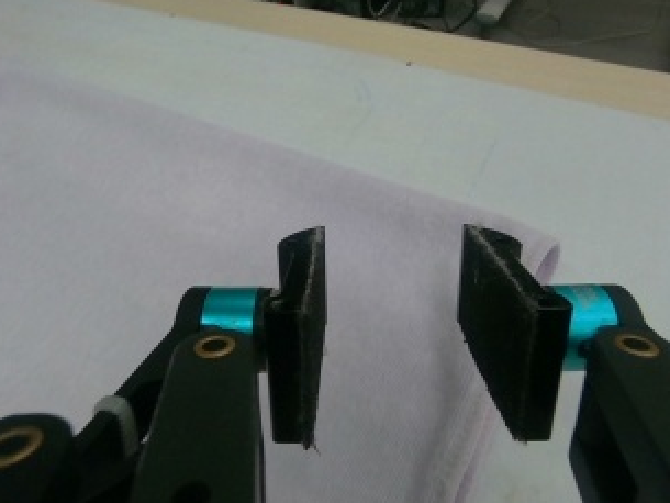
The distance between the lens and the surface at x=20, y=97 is 31.8cm.
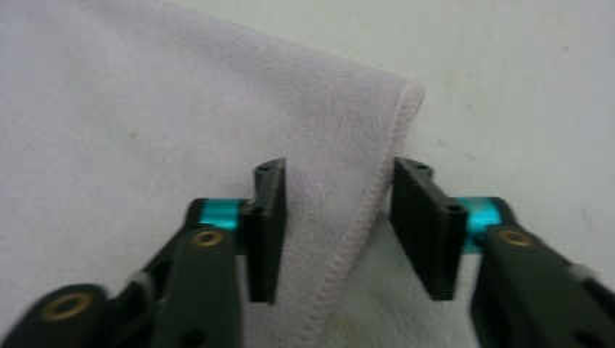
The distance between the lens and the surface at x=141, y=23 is 15.2cm.
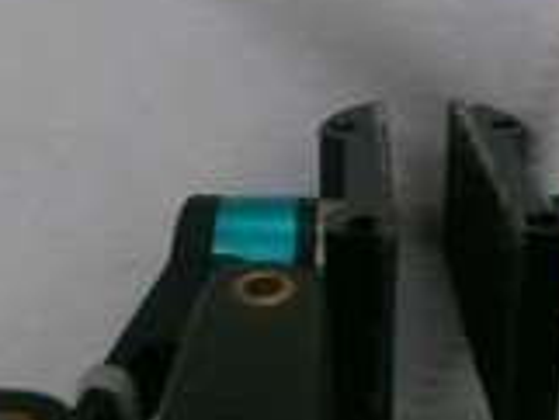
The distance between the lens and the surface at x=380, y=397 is 7.8cm.
